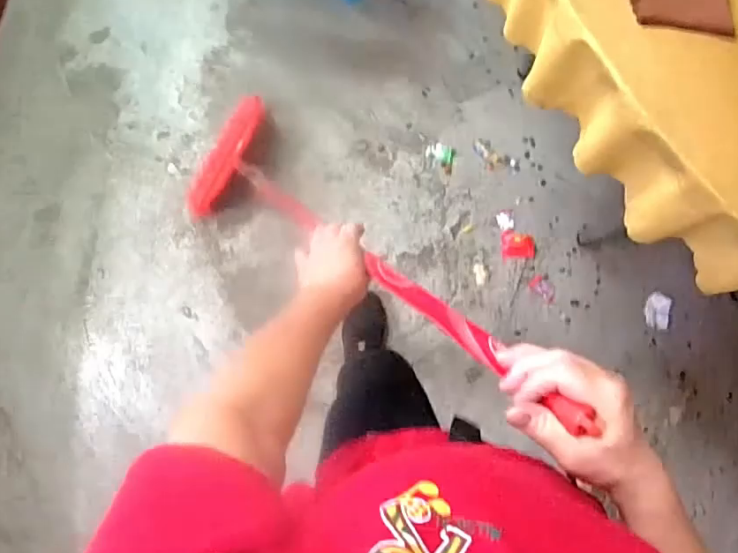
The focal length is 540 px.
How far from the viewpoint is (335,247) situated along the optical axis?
618mm

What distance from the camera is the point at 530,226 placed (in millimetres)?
1268

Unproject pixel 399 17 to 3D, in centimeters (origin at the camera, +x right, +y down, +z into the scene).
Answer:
(9.4, -68.5, 131.7)

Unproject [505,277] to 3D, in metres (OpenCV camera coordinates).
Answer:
(0.328, 0.000, 1.278)

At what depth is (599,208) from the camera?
1.23 metres

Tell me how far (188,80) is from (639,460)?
55.37 inches

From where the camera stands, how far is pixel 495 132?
129.5 cm

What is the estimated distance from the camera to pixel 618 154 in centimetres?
65.3

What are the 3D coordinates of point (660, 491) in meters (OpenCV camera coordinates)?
(0.212, 0.148, 0.325)

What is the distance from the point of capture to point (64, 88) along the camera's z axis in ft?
4.47

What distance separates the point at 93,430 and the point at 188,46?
111.7cm

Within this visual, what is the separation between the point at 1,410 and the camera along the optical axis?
4.398 feet

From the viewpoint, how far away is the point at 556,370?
0.36m

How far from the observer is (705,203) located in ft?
1.88
